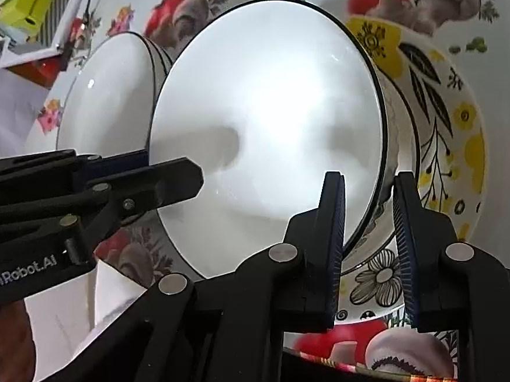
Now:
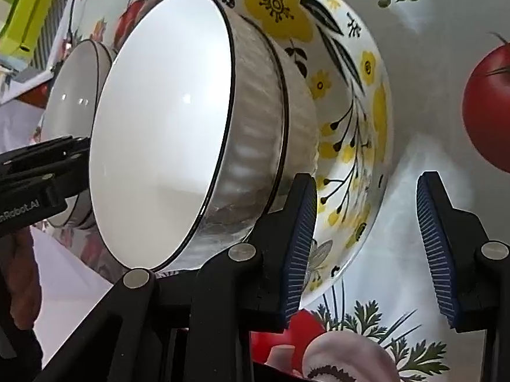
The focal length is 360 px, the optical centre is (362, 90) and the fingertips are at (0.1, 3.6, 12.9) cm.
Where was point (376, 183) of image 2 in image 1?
[474, 208]
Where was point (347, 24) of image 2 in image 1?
[448, 77]
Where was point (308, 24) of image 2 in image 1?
[400, 65]
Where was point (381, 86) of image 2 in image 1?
[480, 133]
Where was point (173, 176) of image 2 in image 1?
[257, 204]
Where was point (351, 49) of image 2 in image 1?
[447, 97]
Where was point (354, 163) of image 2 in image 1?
[431, 186]
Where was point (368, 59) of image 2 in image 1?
[467, 110]
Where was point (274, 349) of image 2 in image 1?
[336, 345]
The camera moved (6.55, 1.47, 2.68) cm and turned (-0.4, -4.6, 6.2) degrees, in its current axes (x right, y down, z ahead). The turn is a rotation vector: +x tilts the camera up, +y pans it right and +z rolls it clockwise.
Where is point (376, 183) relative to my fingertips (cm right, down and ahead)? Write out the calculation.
In image 1: (474, 208)
Lens distortion: too large to triangulate
Depth ≈ 12.5 cm
Right of the camera = (x - centre x) * depth / focal length = (376 - 362) * 12.5 / 360 = 0.5 cm
Down from the camera = (y - centre y) * depth / focal length = (183 - 90) * 12.5 / 360 = 3.2 cm
From the fingertips = (right, down, depth) - fingertips = (0.5, 3.2, 12.5) - (0.1, 3.6, 12.9) = (0.4, -0.4, -0.4) cm
Is that point where the fingertips would close? yes
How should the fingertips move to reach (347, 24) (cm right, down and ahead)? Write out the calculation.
In image 1: (448, 77)
Lens distortion: small
Without the rotation = (448, 77) rotated by (0.4, 4.6, -6.2) degrees = (477, 63)
Shift in x = 477 - 347 = 130 px
Pixels from centre = 477 - 362 = 115 px
Depth = (focal length * move right - pixels from centre * move ahead) / shift = (360 * 6.55 - 115 * 2.68) / 130 = (2358 - 308.2) / 130 = 2049.8 / 130 = 15.8 cm
Right of the camera = (x - centre x) * depth / focal length = (347 - 362) * 15.8 / 360 = -0.7 cm
Down from the camera = (y - centre y) * depth / focal length = (24 - 90) * 15.8 / 360 = -2.9 cm
From the fingertips = (right, down, depth) - fingertips = (-0.7, -2.9, 15.8) - (0.1, 3.6, 12.9) = (-0.8, -6.5, 2.9) cm
Is that point where the fingertips would close? no
